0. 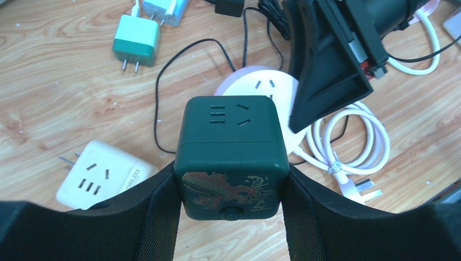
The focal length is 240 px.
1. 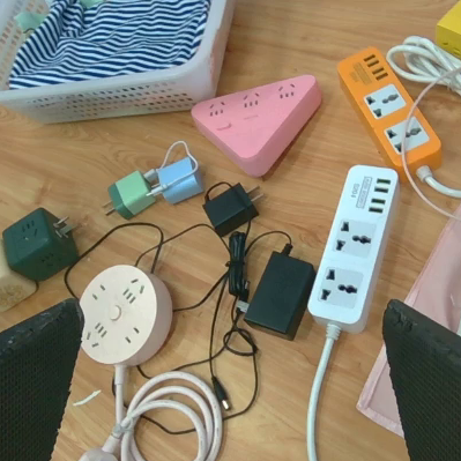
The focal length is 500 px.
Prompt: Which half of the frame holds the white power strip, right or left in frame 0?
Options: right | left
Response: left

